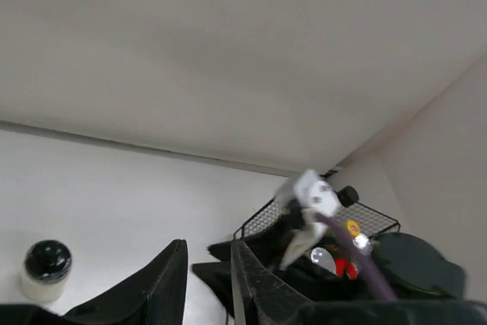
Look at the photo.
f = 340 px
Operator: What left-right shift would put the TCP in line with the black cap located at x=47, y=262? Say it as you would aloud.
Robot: Twenty-two centimetres left.
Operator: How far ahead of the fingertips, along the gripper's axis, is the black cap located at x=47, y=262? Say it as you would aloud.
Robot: Fourteen centimetres.
